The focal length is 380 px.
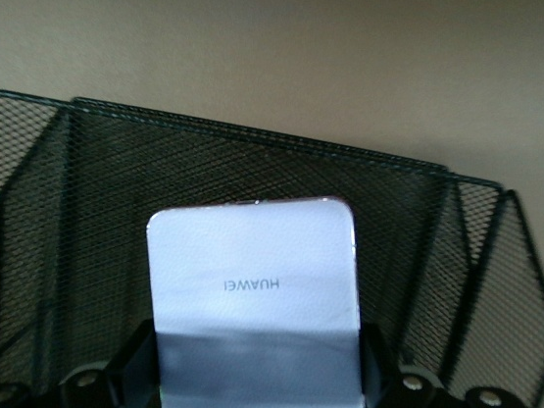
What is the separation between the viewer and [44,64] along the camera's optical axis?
0.228 meters

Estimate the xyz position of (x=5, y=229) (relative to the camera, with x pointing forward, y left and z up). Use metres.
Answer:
(0.187, 0.128, -0.012)

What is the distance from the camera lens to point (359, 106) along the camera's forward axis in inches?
9.28

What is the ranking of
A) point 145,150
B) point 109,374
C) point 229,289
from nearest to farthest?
1. point 109,374
2. point 229,289
3. point 145,150

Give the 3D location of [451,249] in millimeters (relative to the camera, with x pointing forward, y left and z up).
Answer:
(231, -112, -28)

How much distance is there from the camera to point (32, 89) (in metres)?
0.231

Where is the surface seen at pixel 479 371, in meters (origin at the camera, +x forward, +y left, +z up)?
(0.185, -0.104, -0.084)

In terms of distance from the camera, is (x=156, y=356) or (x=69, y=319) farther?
(x=69, y=319)

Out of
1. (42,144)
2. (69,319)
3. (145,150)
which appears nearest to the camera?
(42,144)

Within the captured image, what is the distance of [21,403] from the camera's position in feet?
0.341

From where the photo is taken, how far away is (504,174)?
0.247m

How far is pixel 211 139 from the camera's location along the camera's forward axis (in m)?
0.237

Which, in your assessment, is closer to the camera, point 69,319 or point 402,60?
point 402,60

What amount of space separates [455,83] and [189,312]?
0.209 meters

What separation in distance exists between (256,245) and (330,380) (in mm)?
56

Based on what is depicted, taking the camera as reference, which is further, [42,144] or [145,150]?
[145,150]

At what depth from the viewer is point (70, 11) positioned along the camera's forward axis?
0.727 feet

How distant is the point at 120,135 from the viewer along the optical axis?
235 mm

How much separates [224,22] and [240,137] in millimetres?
69

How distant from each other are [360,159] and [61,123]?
17.9cm

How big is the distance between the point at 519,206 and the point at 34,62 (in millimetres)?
276

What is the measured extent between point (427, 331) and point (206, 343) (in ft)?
0.561

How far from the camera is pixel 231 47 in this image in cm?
22.7
